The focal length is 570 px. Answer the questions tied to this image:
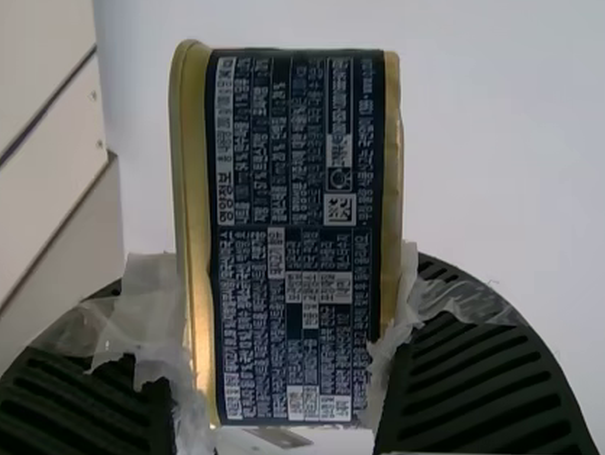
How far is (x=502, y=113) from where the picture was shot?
652 mm

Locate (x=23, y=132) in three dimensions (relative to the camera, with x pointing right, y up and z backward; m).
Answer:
(-0.345, 0.118, -0.714)

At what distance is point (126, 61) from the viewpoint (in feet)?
2.632

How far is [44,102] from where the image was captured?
72.8cm

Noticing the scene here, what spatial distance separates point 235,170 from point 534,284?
870mm

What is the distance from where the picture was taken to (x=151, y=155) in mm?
955

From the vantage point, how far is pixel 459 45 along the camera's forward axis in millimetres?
602

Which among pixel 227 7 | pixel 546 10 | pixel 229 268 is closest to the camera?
pixel 229 268

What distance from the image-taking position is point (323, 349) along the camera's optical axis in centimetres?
11.3

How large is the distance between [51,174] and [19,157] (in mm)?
106

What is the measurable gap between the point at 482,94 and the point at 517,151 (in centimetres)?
9.3

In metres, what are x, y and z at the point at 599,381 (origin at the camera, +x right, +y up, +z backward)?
(0.585, -0.303, -1.073)

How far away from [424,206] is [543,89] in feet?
0.866

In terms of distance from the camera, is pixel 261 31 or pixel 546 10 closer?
pixel 546 10

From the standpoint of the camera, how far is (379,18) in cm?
61.0

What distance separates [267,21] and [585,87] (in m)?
0.363

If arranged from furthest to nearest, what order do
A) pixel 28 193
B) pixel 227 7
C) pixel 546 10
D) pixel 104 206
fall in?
pixel 104 206
pixel 28 193
pixel 227 7
pixel 546 10

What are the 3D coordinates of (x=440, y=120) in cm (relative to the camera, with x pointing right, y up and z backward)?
(17.0, 13.1, -69.0)

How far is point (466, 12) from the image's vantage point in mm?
569

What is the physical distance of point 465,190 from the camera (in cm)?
76.7

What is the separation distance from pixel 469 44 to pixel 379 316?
55.4 cm

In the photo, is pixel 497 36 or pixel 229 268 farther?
pixel 497 36

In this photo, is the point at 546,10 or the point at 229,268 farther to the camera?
the point at 546,10
